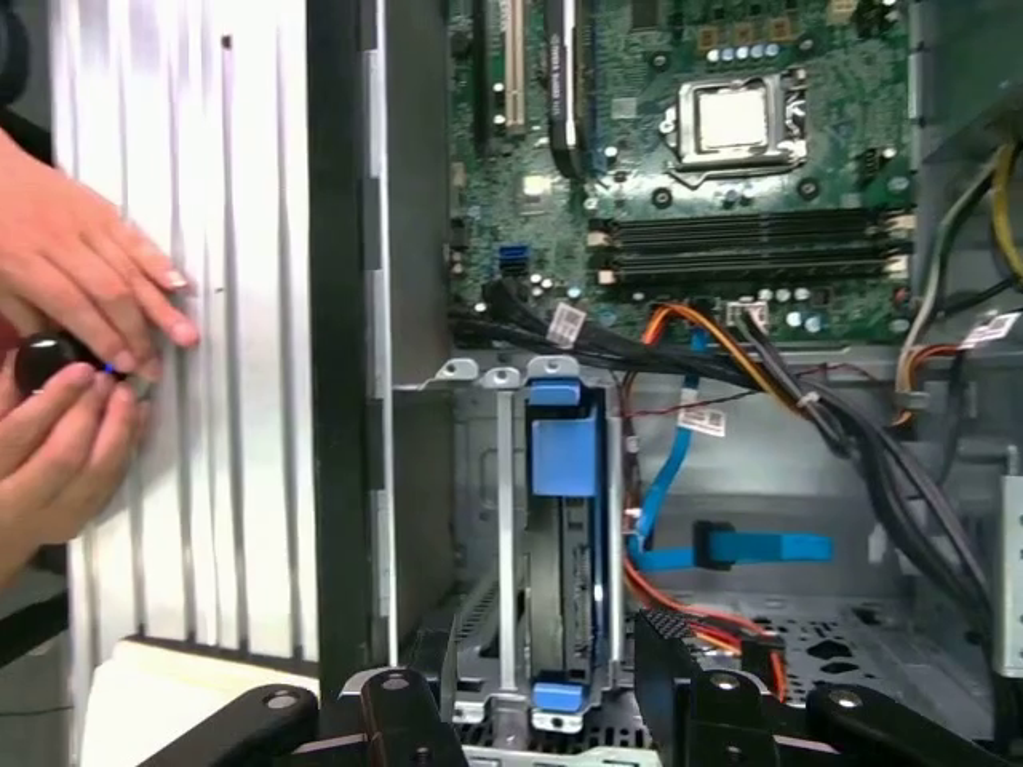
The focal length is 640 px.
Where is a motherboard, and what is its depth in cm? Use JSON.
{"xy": [700, 152], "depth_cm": 33.8}
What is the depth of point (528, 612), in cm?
22.7
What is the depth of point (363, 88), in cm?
21.7
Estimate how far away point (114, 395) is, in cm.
40.5
